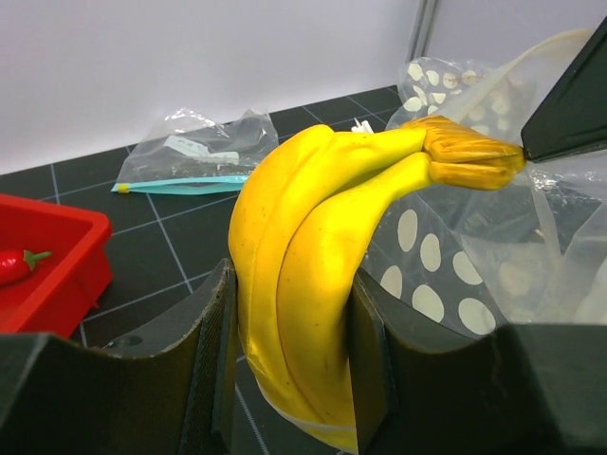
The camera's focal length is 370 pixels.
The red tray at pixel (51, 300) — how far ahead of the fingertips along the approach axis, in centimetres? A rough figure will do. 6
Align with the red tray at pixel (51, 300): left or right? left
